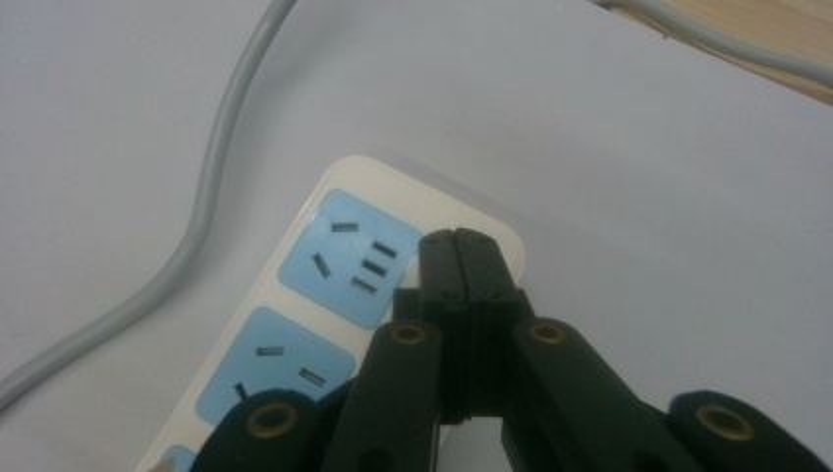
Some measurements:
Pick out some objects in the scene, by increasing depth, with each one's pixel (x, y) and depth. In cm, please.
- white power strip: [307, 323]; 12.6 cm
- gray cable: [173, 272]; 15.1 cm
- gray cable: [733, 52]; 20.6 cm

